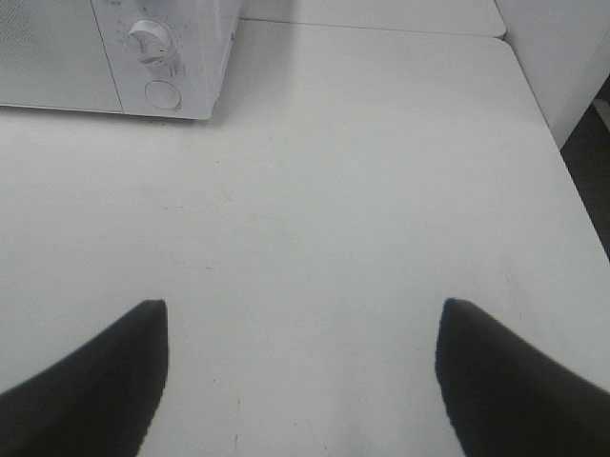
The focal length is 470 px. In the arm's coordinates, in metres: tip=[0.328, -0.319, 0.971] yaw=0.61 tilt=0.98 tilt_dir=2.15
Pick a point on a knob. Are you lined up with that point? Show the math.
Knob: at (149, 38)
Spot straight below the gripper: below the picture
Gap right in the picture ≈ -0.125 m
Gap up in the picture ≈ 0.327 m
Picture right, in the arm's axes = (cos(yaw), sin(yaw)) = (cos(0.61), sin(0.61)) = (0.820, 0.573)
Picture up, in the arm's axes = (-sin(yaw), cos(yaw)) = (-0.573, 0.820)
Move = gap right × picture right + gap up × picture up = -0.125 × (0.820, 0.573) + 0.327 × (-0.573, 0.820) = (-0.290, 0.197) m
Goal = tip + move = (0.328, -0.319) + (-0.290, 0.197) = (0.038, -0.122) m
Length of the move = √((-0.290)² + 0.197²) = 0.351 m
Lined up (within 0.02 m)? 0.351 ≥ 0.02, so no
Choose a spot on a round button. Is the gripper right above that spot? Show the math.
Round button: at (162, 94)
Spot straight below the gripper: below the picture
Gap right in the picture ≈ -0.129 m
Gap up in the picture ≈ 0.338 m
Picture right, in the arm's axes = (cos(yaw), sin(yaw)) = (cos(0.61), sin(0.61)) = (0.820, 0.573)
Picture up, in the arm's axes = (-sin(yaw), cos(yaw)) = (-0.573, 0.820)
Move = gap right × picture right + gap up × picture up = -0.129 × (0.820, 0.573) + 0.338 × (-0.573, 0.820) = (-0.299, 0.203) m
Goal = tip + move = (0.328, -0.319) + (-0.299, 0.203) = (0.029, -0.116) m
Length of the move = √((-0.299)² + 0.203²) = 0.361 m
Lined up (within 0.02 m)? 0.361 ≥ 0.02, so no
